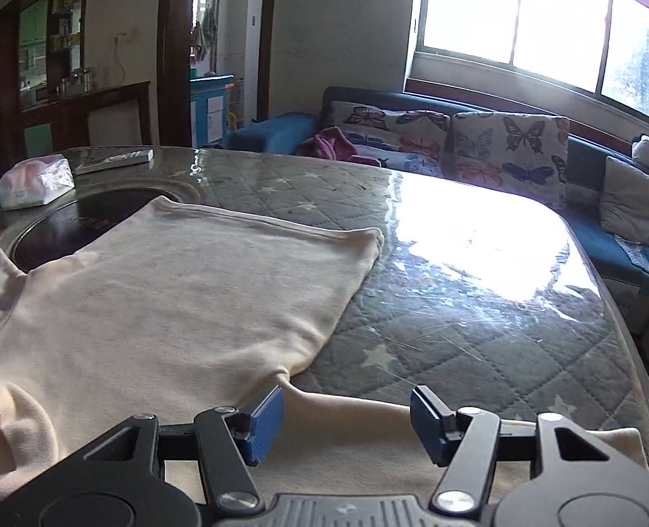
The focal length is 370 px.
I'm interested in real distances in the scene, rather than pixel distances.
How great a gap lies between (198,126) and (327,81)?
5.154ft

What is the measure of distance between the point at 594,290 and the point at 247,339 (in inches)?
13.82

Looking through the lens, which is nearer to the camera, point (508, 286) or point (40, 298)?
point (40, 298)

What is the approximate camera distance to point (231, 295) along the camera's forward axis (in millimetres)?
274

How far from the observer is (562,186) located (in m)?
1.521

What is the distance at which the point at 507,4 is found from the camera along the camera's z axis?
1.870 m

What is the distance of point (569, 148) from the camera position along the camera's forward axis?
1.526m

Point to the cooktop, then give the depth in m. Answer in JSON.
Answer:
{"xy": [55, 237], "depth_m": 0.370}

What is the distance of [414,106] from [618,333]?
1.710 m

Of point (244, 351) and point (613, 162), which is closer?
point (244, 351)

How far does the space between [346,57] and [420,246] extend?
5.920 feet

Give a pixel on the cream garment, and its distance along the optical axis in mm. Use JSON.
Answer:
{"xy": [172, 307], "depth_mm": 254}

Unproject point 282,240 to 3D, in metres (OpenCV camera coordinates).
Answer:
(-0.040, -0.023, 0.358)

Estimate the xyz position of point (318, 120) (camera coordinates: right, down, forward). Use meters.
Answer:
(-0.040, -0.739, 1.815)

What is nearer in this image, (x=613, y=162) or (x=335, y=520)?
(x=335, y=520)

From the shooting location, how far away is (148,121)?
2.239m

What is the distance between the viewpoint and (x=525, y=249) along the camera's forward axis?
1.268ft

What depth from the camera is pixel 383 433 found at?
0.589 ft

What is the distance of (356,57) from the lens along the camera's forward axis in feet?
5.845
